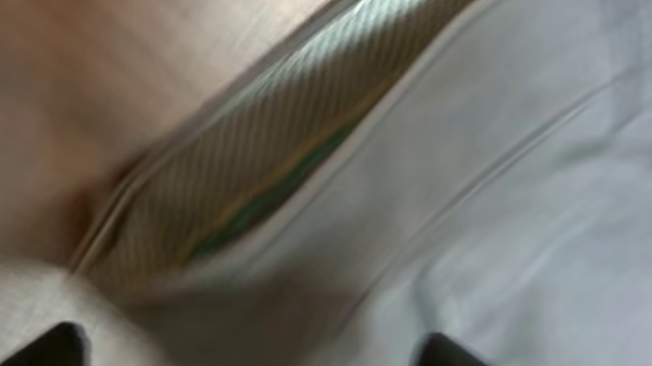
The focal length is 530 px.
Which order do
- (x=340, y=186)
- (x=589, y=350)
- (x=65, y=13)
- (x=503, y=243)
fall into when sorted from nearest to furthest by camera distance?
(x=65, y=13)
(x=340, y=186)
(x=503, y=243)
(x=589, y=350)

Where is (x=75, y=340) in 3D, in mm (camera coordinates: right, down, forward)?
(-44, 28, 88)

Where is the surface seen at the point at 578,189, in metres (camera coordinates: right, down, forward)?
(0.061, 0.001, 0.139)

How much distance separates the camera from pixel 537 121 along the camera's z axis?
0.423ft

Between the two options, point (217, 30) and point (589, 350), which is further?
point (589, 350)

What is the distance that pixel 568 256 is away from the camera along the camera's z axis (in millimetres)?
145

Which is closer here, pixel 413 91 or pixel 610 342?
pixel 413 91

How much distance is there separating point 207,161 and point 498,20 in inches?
2.76

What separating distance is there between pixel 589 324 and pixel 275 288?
3.66 inches

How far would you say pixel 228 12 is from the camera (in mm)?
99

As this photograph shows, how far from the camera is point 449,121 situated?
0.120m

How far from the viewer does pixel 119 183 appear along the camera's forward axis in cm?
10.2

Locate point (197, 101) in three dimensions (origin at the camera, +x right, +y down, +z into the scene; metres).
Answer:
(-0.026, -0.016, 0.102)

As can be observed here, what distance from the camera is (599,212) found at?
0.143m

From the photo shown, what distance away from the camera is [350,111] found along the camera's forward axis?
0.111m

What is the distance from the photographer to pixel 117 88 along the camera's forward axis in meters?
0.096

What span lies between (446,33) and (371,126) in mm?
26

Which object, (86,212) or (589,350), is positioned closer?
(86,212)

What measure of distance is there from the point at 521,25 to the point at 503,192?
0.125 feet

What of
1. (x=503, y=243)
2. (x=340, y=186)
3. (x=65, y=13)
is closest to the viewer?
(x=65, y=13)

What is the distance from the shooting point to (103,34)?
92mm

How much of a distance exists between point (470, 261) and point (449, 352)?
51mm
